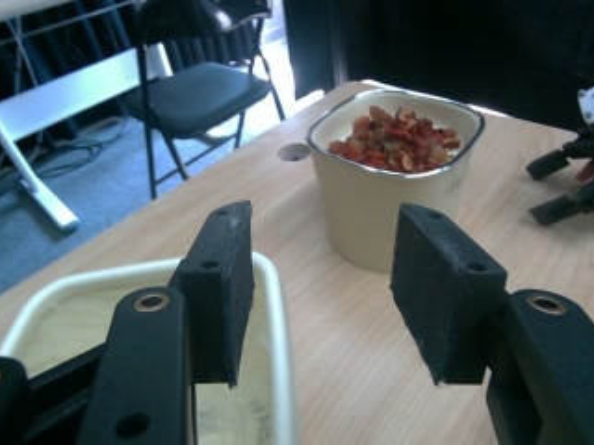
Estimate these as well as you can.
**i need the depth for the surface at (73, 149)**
199.1 cm.

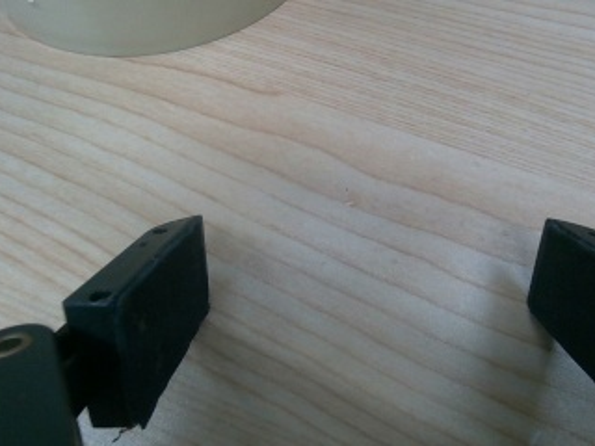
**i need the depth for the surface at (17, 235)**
11.6 cm.

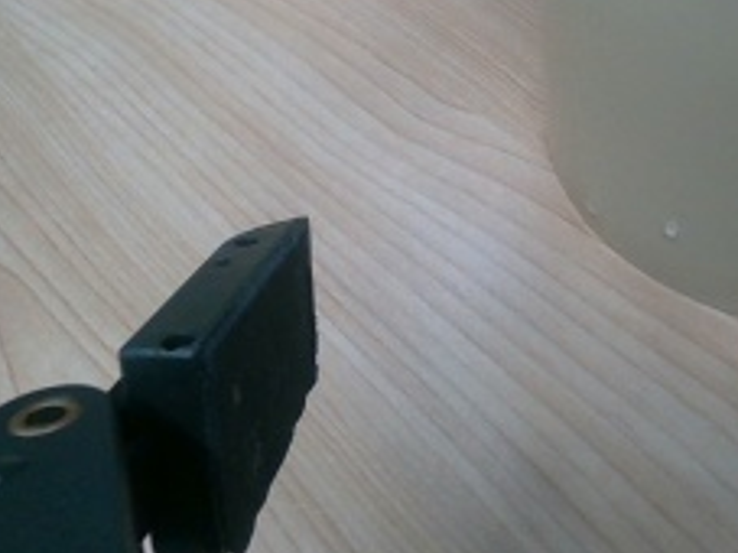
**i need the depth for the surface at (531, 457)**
14.6 cm.

